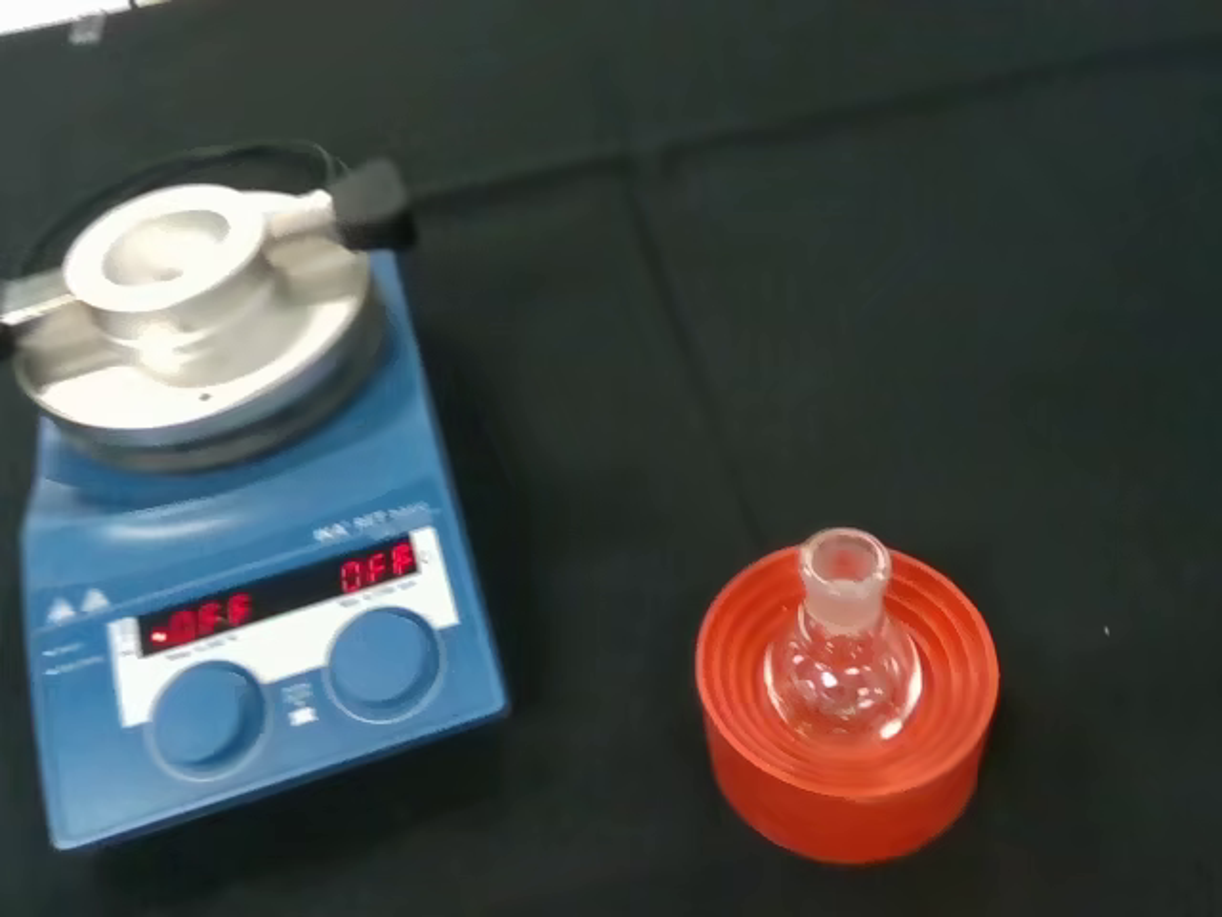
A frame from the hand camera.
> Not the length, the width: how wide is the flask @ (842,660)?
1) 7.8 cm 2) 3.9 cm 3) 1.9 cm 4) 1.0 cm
2
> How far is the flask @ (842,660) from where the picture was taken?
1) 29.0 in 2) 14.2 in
2
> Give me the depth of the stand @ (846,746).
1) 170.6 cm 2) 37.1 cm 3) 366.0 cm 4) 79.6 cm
2
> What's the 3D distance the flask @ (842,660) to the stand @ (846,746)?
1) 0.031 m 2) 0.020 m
1
